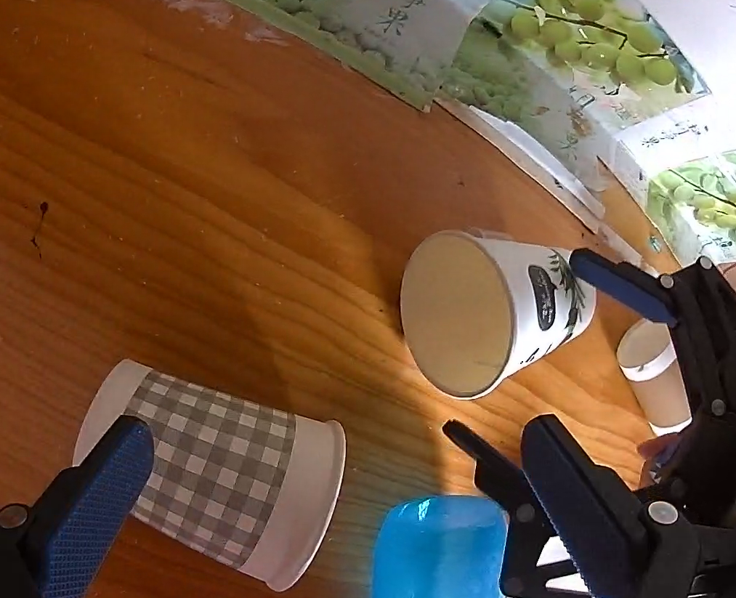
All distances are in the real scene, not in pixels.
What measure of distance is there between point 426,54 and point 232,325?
20.0 centimetres

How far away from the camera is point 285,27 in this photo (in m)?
0.214

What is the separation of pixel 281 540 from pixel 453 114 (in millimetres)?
241

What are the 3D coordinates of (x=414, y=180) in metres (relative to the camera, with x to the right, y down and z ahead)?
(0.026, -0.064, 0.237)

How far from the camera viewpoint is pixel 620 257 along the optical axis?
0.310m

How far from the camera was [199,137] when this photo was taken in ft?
0.631

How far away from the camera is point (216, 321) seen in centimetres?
19.0

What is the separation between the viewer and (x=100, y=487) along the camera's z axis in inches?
3.03

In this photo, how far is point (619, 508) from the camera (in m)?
0.072

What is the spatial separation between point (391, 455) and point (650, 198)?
31.7cm

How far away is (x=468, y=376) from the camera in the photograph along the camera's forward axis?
0.187m

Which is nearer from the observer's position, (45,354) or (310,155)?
(45,354)

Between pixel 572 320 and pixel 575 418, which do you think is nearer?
pixel 572 320

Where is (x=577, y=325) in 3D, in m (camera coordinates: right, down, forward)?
(0.104, 0.013, 0.206)

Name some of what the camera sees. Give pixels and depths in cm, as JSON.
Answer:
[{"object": "checked cup", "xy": [217, 479], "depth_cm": 12.7}, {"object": "blue cup", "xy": [435, 595], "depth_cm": 16.4}]

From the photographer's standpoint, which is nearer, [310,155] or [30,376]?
[30,376]

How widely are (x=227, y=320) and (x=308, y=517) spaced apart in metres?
0.097

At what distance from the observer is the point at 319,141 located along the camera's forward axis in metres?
0.217
